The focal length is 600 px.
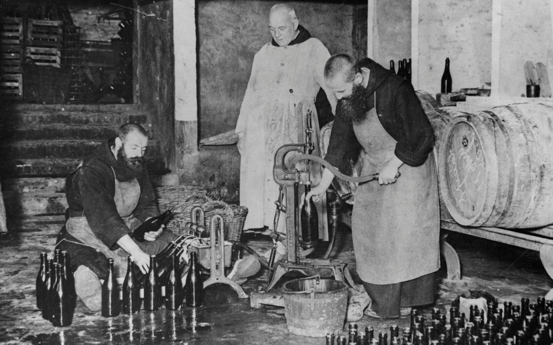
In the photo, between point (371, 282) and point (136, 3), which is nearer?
point (371, 282)

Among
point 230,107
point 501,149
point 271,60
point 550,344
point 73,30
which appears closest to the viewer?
point 550,344

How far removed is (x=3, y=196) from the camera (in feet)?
25.9

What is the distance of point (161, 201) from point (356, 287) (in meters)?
2.56

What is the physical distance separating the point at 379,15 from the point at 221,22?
2530 mm

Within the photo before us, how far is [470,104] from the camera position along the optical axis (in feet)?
17.1

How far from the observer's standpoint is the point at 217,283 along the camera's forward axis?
185 inches

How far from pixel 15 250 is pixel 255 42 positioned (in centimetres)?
457

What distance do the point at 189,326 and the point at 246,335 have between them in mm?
410

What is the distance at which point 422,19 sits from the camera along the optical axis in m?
6.52

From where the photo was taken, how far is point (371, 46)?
7398 millimetres

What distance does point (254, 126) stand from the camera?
6367mm

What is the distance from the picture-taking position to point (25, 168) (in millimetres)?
8336

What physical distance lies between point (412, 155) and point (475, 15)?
10.7ft

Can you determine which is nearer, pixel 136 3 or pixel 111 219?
pixel 111 219

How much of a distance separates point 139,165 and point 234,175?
13.3ft

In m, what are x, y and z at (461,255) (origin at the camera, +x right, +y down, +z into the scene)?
(1.91, 0.86, 6.19)

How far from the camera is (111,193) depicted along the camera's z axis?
453 centimetres

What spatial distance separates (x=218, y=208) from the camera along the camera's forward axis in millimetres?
6125

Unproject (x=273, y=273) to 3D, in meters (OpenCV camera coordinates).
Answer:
(-0.02, 0.75, 4.48)

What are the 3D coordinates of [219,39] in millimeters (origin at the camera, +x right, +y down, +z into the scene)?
(-838, -1946, 8773)

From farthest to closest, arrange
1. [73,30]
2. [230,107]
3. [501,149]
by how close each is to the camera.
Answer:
[73,30] > [230,107] > [501,149]

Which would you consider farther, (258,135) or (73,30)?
(73,30)
